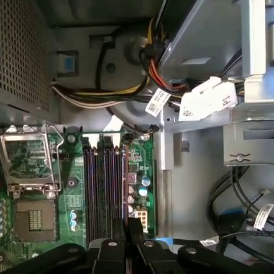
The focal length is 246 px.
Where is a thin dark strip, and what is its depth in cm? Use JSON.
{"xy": [124, 187], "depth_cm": 24.0}
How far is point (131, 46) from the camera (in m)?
0.247
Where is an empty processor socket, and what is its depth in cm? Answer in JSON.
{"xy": [34, 217], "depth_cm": 24.4}
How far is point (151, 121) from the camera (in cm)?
24.9
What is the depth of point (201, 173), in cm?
25.6
